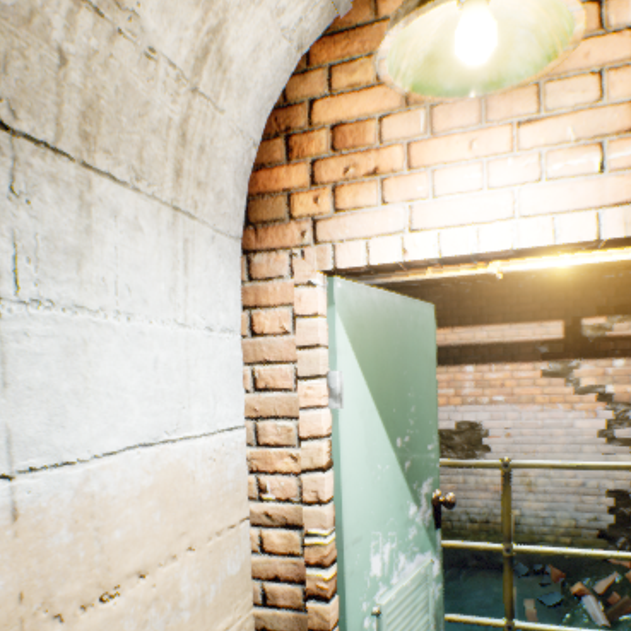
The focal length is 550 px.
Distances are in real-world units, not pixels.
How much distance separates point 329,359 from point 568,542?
207 inches

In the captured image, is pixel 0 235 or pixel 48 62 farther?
pixel 48 62

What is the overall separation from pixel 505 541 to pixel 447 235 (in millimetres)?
2166

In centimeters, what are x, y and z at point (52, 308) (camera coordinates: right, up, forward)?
(-56, 1, 119)

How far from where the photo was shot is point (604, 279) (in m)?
5.68

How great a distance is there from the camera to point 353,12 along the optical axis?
1.95 m

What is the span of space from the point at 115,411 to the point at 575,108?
59.9 inches

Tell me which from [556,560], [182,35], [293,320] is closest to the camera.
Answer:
[182,35]

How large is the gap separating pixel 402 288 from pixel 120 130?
3.99m

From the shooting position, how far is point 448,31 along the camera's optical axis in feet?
5.20

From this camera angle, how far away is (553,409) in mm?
5933

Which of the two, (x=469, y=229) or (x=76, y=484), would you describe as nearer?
(x=76, y=484)

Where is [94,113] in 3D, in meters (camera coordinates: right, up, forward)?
(-0.50, 0.45, 1.34)

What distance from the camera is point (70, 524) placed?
1.15 metres

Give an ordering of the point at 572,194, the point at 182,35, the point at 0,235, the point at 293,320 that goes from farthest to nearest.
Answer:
the point at 293,320 → the point at 572,194 → the point at 182,35 → the point at 0,235

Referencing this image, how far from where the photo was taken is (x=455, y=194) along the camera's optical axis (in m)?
1.77

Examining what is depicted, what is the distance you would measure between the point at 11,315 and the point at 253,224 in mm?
1041

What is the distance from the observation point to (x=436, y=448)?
275 centimetres

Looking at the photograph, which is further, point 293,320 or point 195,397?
point 293,320

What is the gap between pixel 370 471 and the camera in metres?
2.07

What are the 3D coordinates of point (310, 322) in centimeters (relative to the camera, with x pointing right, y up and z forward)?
(-2, -4, 186)

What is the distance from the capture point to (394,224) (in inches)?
72.0

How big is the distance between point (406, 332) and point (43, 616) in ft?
5.99
